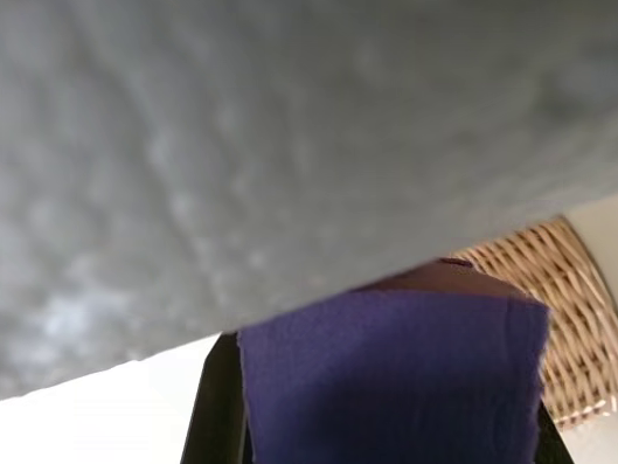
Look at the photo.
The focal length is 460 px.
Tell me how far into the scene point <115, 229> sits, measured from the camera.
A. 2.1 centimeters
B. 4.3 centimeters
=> B.
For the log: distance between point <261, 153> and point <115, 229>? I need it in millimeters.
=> 16 millimeters
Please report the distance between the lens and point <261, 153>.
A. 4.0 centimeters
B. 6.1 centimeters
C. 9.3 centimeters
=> A.
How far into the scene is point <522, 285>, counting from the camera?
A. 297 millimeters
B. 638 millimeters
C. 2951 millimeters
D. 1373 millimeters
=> A.
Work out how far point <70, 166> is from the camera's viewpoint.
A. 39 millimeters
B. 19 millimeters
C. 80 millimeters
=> A.
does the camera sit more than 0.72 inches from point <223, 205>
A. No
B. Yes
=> B.
